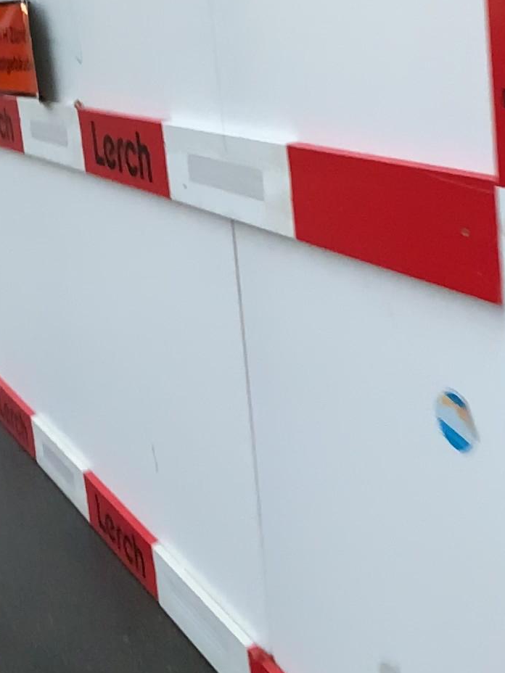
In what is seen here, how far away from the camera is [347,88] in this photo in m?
1.52

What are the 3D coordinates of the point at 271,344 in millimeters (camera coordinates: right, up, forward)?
(32, -12, 1933)

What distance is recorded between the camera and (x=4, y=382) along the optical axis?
3886mm

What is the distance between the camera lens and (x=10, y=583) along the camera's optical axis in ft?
9.57

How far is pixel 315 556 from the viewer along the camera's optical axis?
6.45 ft

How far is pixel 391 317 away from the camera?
5.09 feet

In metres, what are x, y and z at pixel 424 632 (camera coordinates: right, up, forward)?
(0.24, -0.42, 1.68)

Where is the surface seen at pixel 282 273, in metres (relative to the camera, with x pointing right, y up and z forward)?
(0.05, 0.10, 1.83)

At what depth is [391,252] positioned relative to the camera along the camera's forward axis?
148cm

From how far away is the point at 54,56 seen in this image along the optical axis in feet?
8.91

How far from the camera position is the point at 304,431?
1.90m

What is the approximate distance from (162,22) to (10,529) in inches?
64.3

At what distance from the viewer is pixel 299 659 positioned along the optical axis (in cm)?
212
